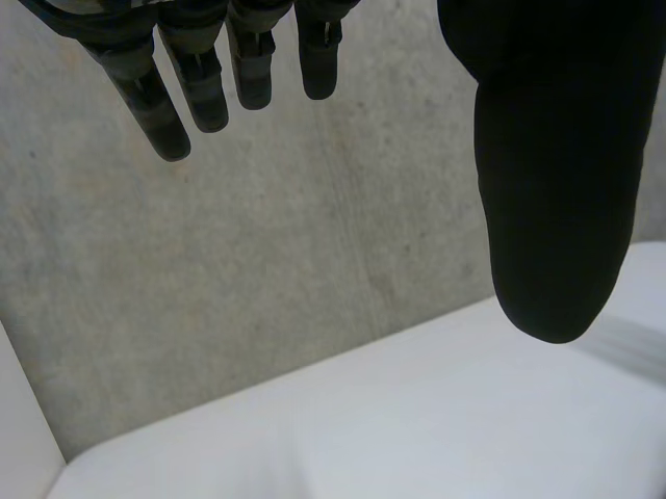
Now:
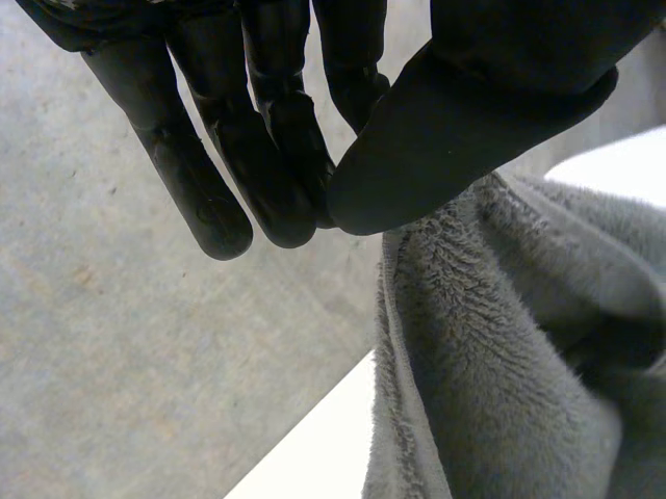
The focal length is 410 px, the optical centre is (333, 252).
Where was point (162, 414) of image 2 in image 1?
[194, 308]
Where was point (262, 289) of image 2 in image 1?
[322, 239]
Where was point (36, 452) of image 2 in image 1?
[84, 292]
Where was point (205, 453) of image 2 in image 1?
[215, 357]
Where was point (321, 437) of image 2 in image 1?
[321, 388]
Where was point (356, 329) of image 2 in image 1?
[387, 310]
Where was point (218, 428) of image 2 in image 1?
[234, 341]
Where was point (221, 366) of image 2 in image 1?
[259, 290]
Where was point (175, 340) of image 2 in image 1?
[230, 250]
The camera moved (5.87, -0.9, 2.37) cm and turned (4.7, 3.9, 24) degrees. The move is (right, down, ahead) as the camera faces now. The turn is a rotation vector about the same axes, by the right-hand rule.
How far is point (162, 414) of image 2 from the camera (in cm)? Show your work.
Same point in image 1: (194, 308)
Lens distortion: small
With the camera's turn undone = (194, 308) rotated by (-4.7, -3.9, -24) degrees = (204, 404)
Parallax in x = 204 − 162 = 42 px
Pixels from centre = 204 − 333 = -129 px
Depth = (focal length × move right − pixels from centre × move ahead) ÷ parallax = (410 × 5.87 − (-129) × 2.37) ÷ 42 = (2406.7 − (-305.73)) ÷ 42 = 2712.43 ÷ 42 = 64.6 cm
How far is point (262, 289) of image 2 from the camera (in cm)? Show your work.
Same point in image 1: (322, 239)
Lens distortion: small
With the camera's turn undone = (322, 239) rotated by (-4.7, -3.9, -24) degrees = (297, 283)
Parallax in x = 297 − 262 = 35 px
Pixels from centre = 297 − 333 = -36 px
Depth = (focal length × move right − pixels from centre × move ahead) ÷ parallax = (410 × 5.87 − (-36) × 2.37) ÷ 35 = (2406.7 − (-85.32)) ÷ 35 = 2492.02 ÷ 35 = 71.2 cm
